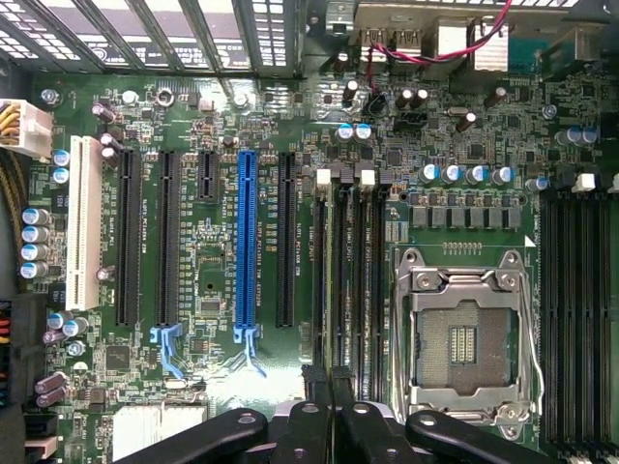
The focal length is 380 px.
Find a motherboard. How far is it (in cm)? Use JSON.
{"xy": [213, 280], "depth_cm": 20.0}
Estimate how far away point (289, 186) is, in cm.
20.0
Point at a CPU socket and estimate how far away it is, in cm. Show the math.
Location: (464, 338)
Endpoints: (390, 342), (534, 345)
Size in the image = √((534 - 390)² + (345 - 342)²) = 144 px
True size ≈ 7.8 cm
Distance = focal length × true size / size in the image = 380 × 7.8 / 144 = 20.6 cm
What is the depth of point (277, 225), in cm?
20.2
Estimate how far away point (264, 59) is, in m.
0.186
